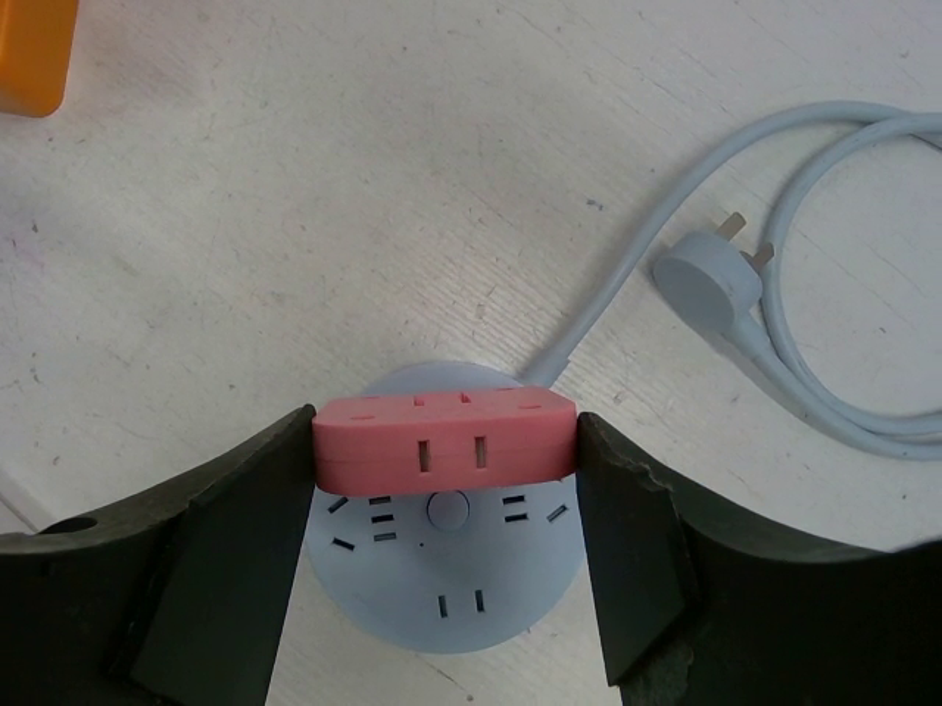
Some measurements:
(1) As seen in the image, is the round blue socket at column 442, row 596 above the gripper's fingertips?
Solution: no
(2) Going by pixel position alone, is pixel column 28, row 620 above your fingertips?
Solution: no
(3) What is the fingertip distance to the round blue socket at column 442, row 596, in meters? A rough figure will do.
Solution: 0.08
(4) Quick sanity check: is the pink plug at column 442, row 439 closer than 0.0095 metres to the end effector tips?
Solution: no
